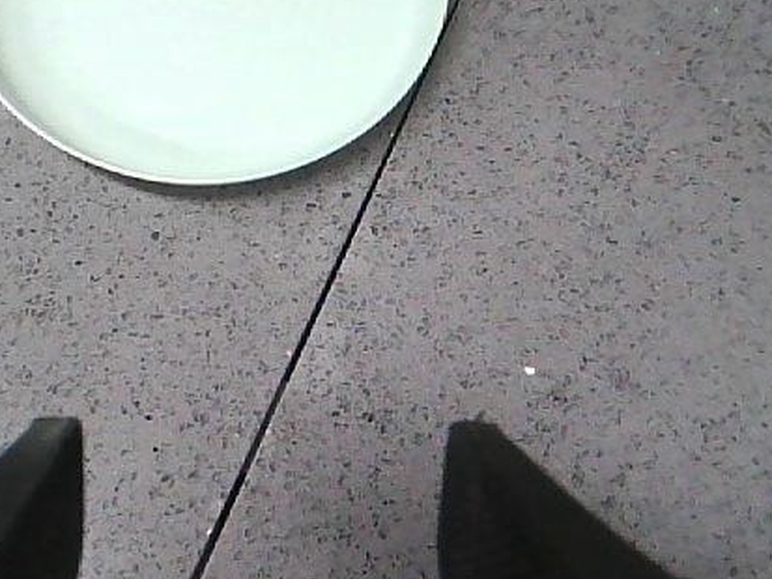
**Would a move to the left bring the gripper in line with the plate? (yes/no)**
yes

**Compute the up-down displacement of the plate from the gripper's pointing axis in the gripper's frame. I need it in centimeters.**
3.0 cm up

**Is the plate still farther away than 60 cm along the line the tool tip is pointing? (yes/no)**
no

